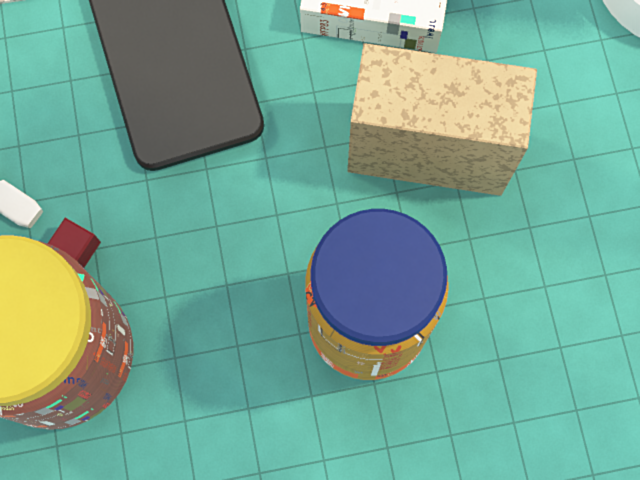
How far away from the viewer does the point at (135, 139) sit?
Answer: 556 millimetres
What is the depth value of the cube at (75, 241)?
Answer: 533 millimetres
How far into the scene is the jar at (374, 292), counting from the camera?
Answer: 428 millimetres
